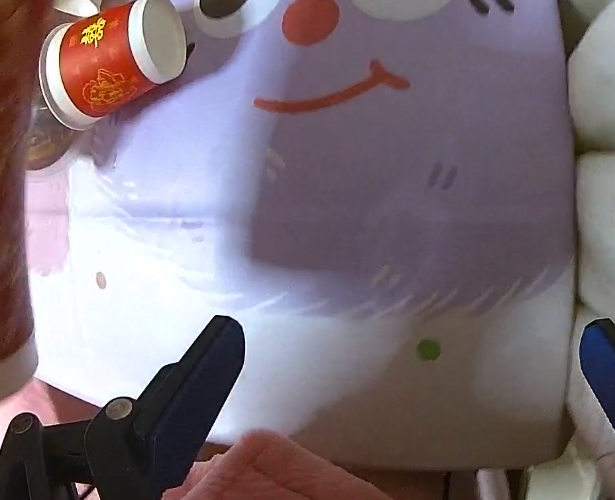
[request] Camera-to-point column 486, row 50 range?
[reply] Approximately 0.177 m
[request] If you measured straight from point column 306, row 218 to point column 344, row 103 with a ruler, what would you get?
[reply] Approximately 0.065 m
[request] Straight-line distance, point column 289, row 95 to point column 280, row 231?
[reply] Approximately 0.076 m
